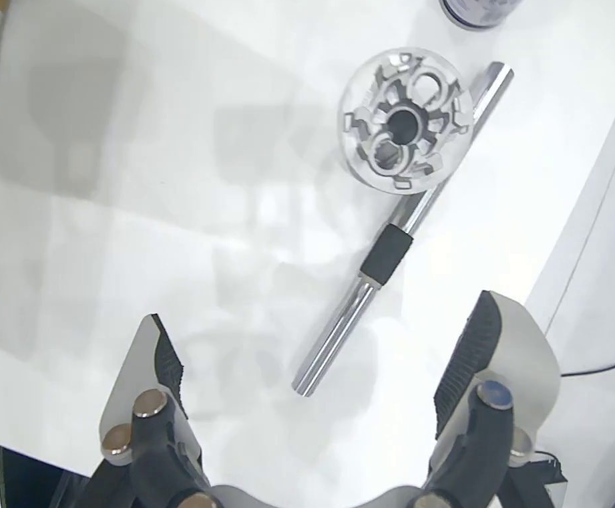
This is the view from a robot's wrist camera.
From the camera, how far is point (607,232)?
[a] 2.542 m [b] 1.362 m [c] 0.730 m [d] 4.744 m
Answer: c
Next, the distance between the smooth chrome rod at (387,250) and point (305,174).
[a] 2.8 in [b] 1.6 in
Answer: a
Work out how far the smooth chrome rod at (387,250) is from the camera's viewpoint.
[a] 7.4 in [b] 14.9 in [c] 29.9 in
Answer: a
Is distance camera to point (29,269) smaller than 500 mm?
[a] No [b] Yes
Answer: b
